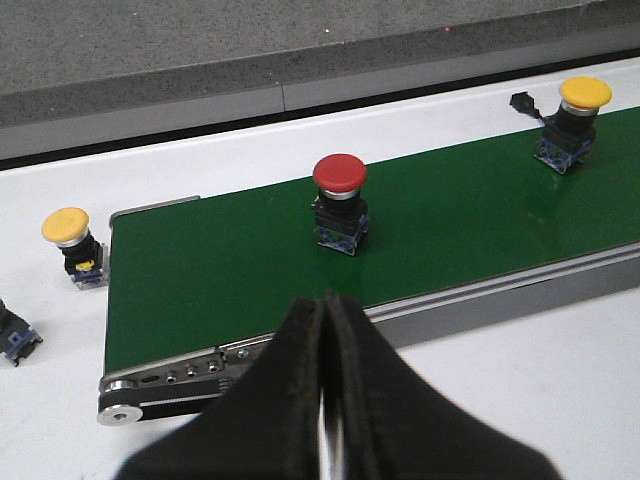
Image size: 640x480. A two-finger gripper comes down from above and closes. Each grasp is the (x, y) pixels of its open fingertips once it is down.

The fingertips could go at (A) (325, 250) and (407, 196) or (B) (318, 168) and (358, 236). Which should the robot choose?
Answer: B

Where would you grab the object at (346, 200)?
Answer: [[306, 187], [377, 211]]

